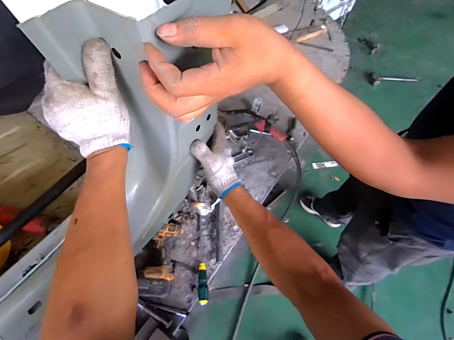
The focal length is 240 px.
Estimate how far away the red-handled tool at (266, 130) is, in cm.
114.7
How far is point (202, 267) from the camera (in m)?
0.860
